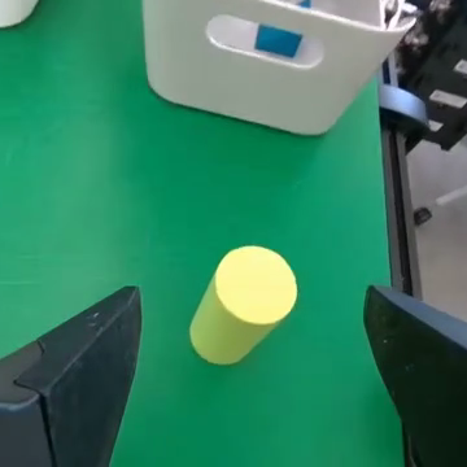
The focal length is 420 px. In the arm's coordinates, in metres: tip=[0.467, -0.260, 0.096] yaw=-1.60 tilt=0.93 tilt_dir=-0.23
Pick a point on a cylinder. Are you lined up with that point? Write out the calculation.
Cylinder: pixel (239, 305)
Going straight down, the gripper lands at: (180, 387)
Gap right in the image ≈ 0.008 m
Gap up in the image ≈ 0.014 m
Image right, in the arm's axes = (cos(yaw), sin(yaw)) = (cos(-1.60), sin(-1.60)) = (-0.029, -1.000)
Image up, in the arm's axes = (-sin(yaw), cos(yaw)) = (1.000, -0.029)
Move = gap right * image right + gap up * image up = 0.008 * (-0.029, -1.000) + 0.014 * (1.000, -0.029) = (0.014, -0.008) m
Goal = tip + move = (0.467, -0.260) + (0.014, -0.008) = (0.481, -0.268) m
Length of the move = sqrt(0.014^2 + (-0.008)^2) = 0.016 m
Lined up (within 0.02 m)? 0.016 < 0.02, so yes
